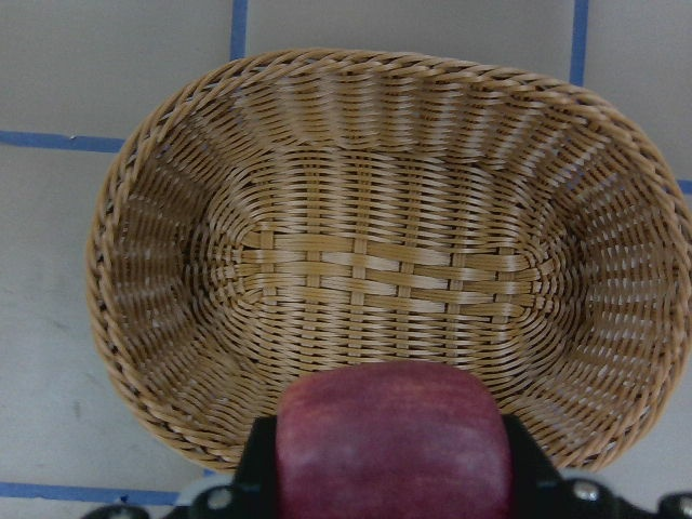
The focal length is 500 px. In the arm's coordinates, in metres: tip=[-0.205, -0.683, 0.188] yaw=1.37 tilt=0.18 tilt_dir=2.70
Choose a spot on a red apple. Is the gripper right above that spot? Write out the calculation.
Red apple: at (391, 454)
Going straight down, the gripper lands at: (385, 440)
Error right in the picture ≈ -0.002 m
Error up in the picture ≈ 0.004 m
Picture right, in the arm's axes = (cos(yaw), sin(yaw)) = (cos(1.37), sin(1.37)) = (0.199, 0.980)
Picture up, in the arm's axes = (-sin(yaw), cos(yaw)) = (-0.980, 0.199)
Move = error right × picture right + error up × picture up = -0.002 × (0.199, 0.980) + 0.004 × (-0.980, 0.199) = (-0.004, -0.001) m
Target = tip + move = (-0.205, -0.683) + (-0.004, -0.001) = (-0.209, -0.684) m
Distance to move = √((-0.004)² + (-0.001)²) = 0.004 m
Lined up (within 0.02 m)? 0.004 < 0.02, so yes
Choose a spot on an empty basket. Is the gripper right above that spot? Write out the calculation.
Empty basket: at (389, 261)
Going straight down, the gripper lands at: (385, 440)
Error right in the picture ≈ 0.023 m
Error up in the picture ≈ 0.068 m
Picture right, in the arm's axes = (cos(yaw), sin(yaw)) = (cos(1.37), sin(1.37)) = (0.199, 0.980)
Picture up, in the arm's axes = (-sin(yaw), cos(yaw)) = (-0.980, 0.199)
Move = error right × picture right + error up × picture up = 0.023 × (0.199, 0.980) + 0.068 × (-0.980, 0.199) = (-0.062, 0.036) m
Target = tip + move = (-0.205, -0.683) + (-0.062, 0.036) = (-0.267, -0.647) m
Distance to move = √((-0.062)² + 0.036²) = 0.072 m
Lined up (within 0.02 m)? 0.072 ≥ 0.02, so no
